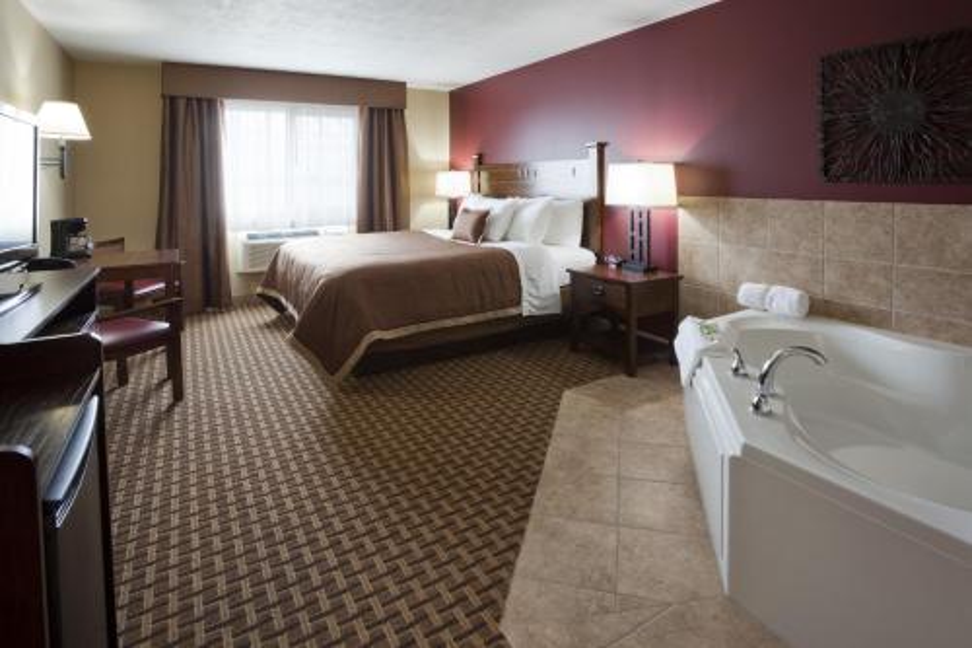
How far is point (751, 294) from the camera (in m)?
3.273
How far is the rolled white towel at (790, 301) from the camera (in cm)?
310.4
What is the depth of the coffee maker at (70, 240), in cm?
381.6
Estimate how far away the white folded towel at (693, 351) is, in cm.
267.8
